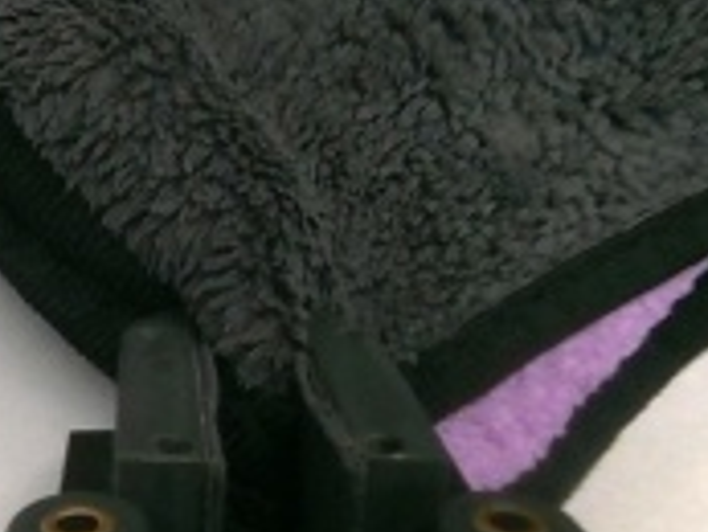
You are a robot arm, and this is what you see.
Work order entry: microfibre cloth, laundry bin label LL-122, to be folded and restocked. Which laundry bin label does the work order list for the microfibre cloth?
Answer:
The work order lists the laundry bin label as LL-122.
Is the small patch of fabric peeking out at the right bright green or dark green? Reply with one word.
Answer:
Purple
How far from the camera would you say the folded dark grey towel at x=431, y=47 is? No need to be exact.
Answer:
13 centimetres.
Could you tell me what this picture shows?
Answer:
A close-up of two dark gripper fingers at a piece of fluffy dark grey fabric with black edging, with a bit of purple fabric showing on the right, against a pale surface.
